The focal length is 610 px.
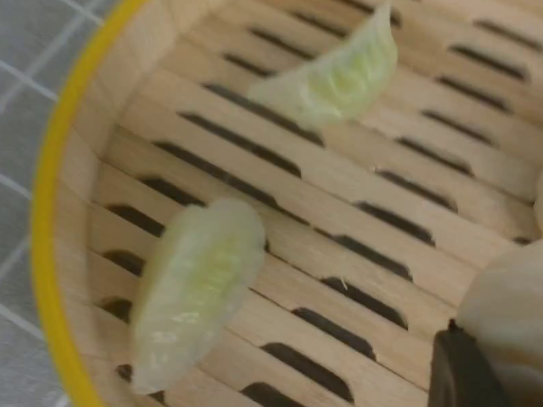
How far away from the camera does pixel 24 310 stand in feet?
0.770

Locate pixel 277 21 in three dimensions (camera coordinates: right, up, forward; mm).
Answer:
(2, 74, 253)

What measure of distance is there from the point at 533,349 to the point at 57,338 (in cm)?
12.6

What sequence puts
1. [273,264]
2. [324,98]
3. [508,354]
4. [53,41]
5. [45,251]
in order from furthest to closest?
[53,41] → [324,98] → [273,264] → [45,251] → [508,354]

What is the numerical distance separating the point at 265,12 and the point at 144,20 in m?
0.053

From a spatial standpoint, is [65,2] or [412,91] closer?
[412,91]

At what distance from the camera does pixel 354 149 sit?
22.9 cm

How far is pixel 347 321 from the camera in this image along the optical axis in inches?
7.93

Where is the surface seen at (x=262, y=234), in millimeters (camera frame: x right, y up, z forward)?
(-3, -11, 209)

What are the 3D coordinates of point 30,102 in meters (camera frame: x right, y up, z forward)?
(-0.104, 0.043, 0.268)

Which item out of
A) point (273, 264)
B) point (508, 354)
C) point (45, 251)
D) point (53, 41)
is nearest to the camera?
point (508, 354)

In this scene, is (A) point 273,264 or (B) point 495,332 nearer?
(B) point 495,332

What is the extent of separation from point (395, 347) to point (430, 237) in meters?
0.042

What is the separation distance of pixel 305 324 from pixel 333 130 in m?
0.076

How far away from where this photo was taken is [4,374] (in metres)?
0.226

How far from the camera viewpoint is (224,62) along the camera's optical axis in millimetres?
247

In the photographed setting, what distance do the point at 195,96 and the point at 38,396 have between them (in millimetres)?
126

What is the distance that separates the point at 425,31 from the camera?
0.813 feet

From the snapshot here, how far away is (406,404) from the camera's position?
0.189 meters

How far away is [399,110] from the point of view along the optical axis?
23.5 centimetres

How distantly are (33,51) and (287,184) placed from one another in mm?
138

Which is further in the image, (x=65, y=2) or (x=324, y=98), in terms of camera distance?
(x=65, y=2)

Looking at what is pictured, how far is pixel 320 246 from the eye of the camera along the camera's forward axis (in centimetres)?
21.3
